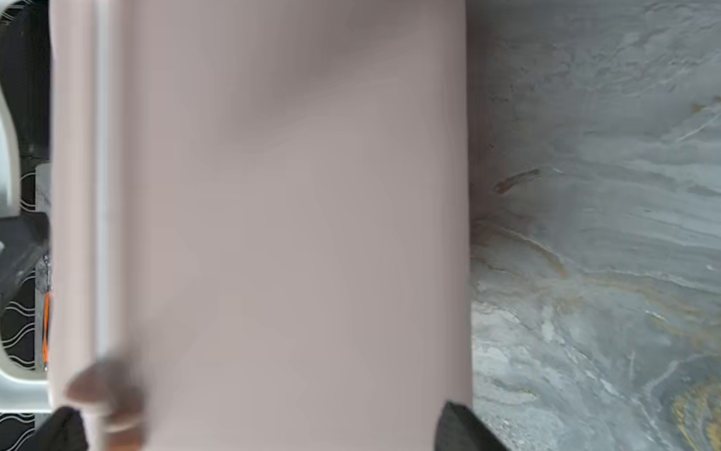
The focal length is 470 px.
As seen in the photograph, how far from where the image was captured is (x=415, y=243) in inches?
5.96

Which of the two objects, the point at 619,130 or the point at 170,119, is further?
the point at 619,130

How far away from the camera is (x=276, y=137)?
141mm

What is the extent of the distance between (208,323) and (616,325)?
0.193m

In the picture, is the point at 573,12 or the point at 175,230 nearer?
the point at 175,230

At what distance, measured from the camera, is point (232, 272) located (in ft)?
0.466

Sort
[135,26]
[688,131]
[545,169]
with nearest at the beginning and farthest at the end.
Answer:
[135,26], [688,131], [545,169]

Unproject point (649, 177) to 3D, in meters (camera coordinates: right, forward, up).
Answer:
(0.124, 0.237, 0.022)

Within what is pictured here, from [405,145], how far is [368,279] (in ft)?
0.131

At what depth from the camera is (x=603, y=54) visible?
240 millimetres

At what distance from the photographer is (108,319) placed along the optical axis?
0.136m

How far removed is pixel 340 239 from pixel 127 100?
0.254 feet

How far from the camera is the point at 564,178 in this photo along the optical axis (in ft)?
0.836

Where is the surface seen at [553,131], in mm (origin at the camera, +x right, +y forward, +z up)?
(93, 255, 45)

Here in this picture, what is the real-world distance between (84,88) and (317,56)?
73mm

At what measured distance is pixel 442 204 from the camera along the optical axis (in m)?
0.153

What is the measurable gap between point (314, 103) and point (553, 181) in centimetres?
15.8

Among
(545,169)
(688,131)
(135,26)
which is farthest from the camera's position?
(545,169)

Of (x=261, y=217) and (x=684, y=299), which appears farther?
(x=684, y=299)

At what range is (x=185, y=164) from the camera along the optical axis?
0.137 m

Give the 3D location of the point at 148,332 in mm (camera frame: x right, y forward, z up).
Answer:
(-66, 140, -31)

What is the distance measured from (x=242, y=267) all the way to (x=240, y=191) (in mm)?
22

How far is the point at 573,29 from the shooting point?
246 millimetres
